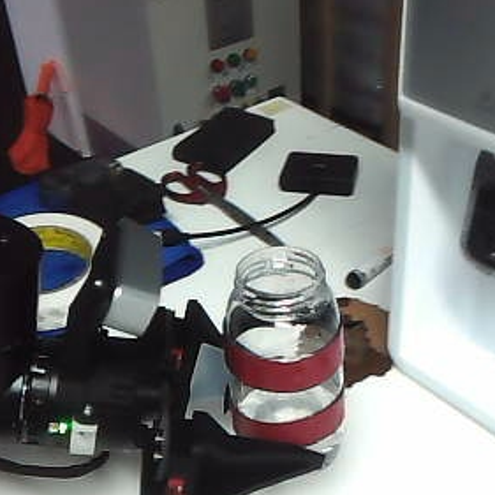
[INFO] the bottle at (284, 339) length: 10 cm
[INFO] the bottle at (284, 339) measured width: 6 cm
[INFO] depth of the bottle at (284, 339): 40 cm
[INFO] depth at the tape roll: 69 cm
